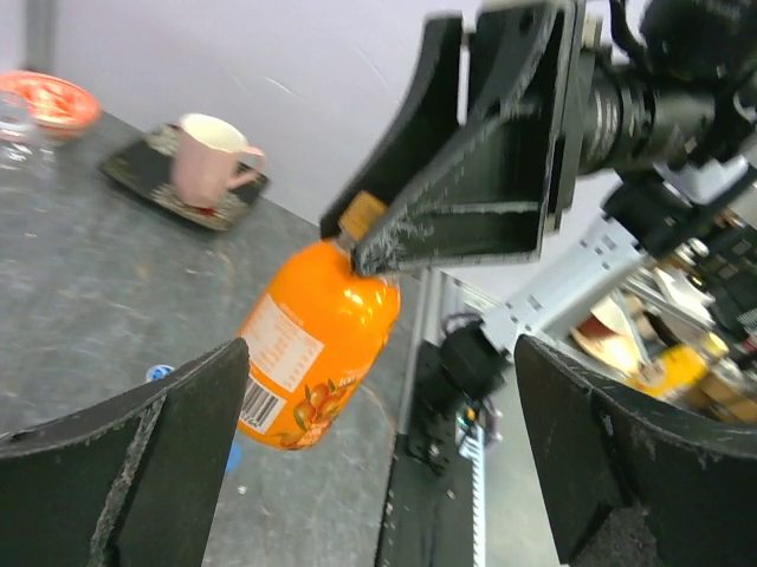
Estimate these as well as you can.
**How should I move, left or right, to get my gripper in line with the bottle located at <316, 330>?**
left

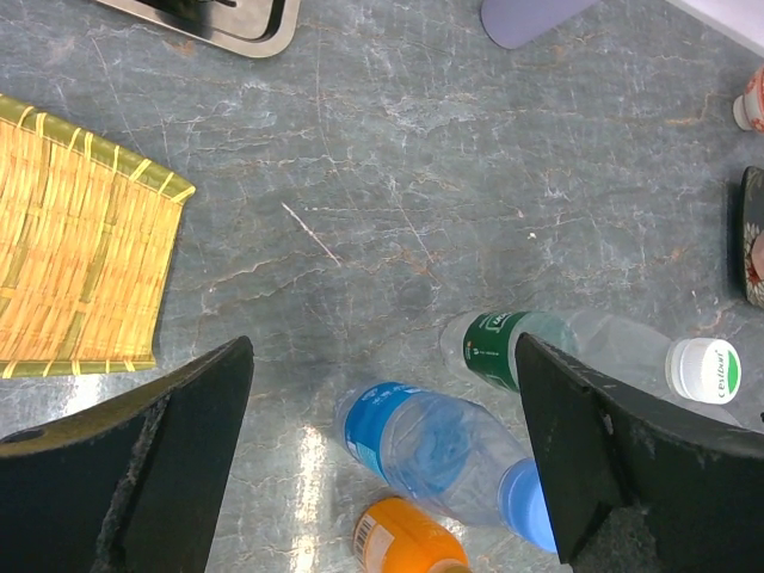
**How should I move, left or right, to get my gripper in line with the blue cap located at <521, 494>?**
right

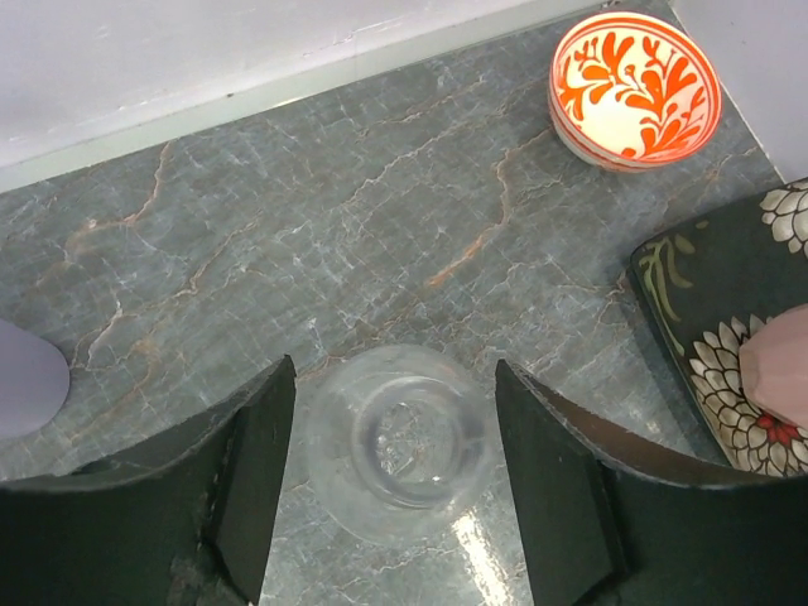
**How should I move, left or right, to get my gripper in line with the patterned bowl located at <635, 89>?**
right

